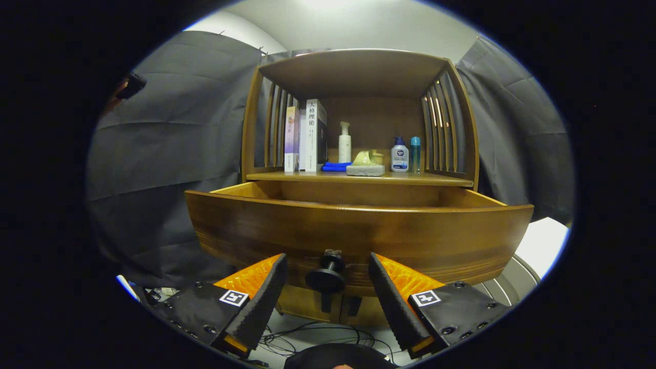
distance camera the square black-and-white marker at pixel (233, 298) About 6 centimetres
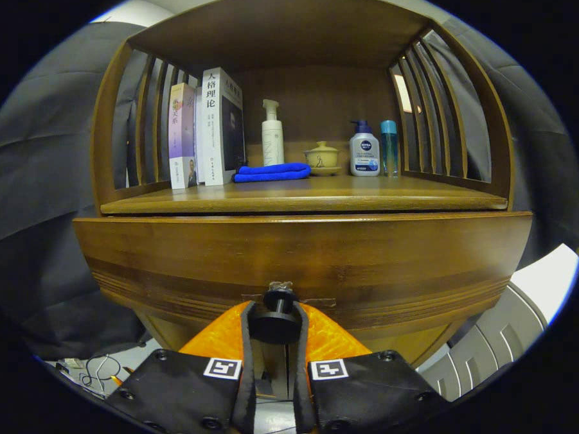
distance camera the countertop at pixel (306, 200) About 17 centimetres
